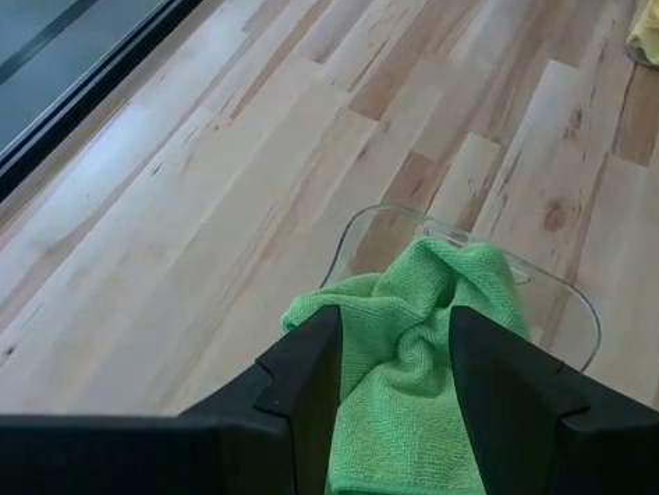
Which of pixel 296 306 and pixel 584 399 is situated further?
pixel 296 306

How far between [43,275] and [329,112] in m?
0.309

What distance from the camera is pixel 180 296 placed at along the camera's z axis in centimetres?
39.5

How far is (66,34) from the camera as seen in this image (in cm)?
192.9

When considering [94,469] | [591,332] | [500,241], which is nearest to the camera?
[94,469]

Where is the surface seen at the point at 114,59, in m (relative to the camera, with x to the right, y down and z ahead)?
(-0.234, -0.206, 0.509)

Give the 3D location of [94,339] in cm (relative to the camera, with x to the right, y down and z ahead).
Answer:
(-19.3, 7.6, 38.2)

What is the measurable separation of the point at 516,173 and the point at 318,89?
0.227 metres

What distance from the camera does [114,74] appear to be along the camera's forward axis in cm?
50.6

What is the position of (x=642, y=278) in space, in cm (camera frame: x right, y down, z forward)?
(27.8, 2.7, 37.9)

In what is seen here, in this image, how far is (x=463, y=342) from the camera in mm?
92

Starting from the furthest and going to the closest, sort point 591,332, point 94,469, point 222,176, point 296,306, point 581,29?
point 581,29, point 222,176, point 591,332, point 296,306, point 94,469

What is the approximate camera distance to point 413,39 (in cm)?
52.1

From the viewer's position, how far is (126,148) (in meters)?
0.467

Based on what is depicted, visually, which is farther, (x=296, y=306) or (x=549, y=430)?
(x=296, y=306)

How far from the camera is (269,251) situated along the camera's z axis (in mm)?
410

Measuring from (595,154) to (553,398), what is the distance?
461 millimetres

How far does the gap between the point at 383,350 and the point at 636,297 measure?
251 millimetres

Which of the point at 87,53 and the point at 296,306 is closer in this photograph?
the point at 296,306

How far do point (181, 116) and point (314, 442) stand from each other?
47.1 cm

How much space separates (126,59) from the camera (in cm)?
51.1

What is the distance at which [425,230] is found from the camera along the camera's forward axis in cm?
41.1

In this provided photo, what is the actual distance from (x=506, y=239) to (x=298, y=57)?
0.306 meters
